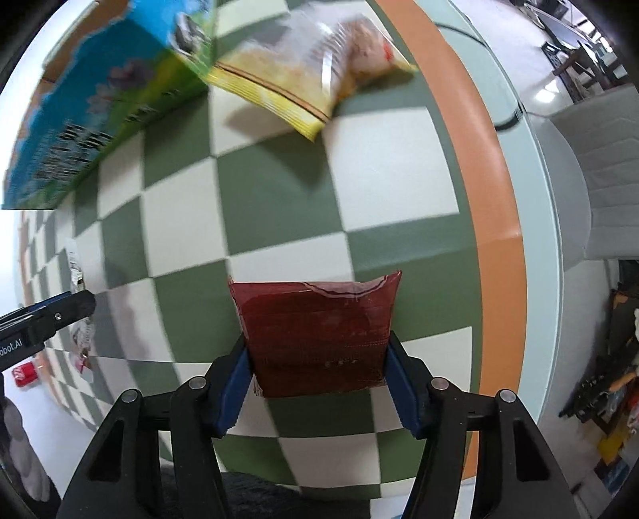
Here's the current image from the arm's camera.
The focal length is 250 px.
1. Depth of the dark red packet from the viewer?
0.10 meters
2. Between point (483, 130) and point (292, 341), which is nearer the lens?
Point (292, 341)
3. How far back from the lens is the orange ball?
No orange ball in view, so I can't say.
